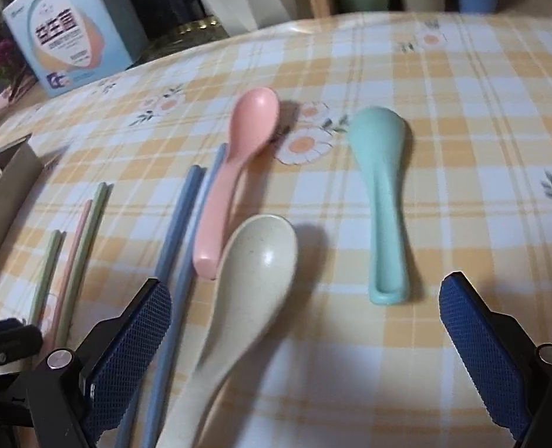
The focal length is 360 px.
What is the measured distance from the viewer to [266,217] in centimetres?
17.4

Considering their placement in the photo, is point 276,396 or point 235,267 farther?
point 235,267

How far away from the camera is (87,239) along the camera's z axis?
23.8cm

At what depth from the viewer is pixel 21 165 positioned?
0.31 metres

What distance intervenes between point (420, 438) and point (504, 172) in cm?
14.7

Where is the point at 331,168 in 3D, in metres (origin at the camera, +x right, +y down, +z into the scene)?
(0.033, -0.034, 0.215)

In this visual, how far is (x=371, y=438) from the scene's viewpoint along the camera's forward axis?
0.382 feet

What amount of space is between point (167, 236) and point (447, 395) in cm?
16.9

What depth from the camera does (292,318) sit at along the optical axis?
16.0 cm

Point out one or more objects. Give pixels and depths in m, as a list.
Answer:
- cream spoon [237,314]: 0.159 m

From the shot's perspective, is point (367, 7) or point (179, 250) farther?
point (367, 7)

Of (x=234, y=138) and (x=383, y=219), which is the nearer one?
(x=383, y=219)

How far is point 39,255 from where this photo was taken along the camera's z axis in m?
0.25

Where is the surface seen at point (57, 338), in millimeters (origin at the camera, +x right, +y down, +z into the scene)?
(-135, 73, 188)

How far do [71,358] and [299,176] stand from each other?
0.17m

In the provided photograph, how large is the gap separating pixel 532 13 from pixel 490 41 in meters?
0.19

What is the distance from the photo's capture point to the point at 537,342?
11.5 centimetres

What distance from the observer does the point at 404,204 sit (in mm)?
182
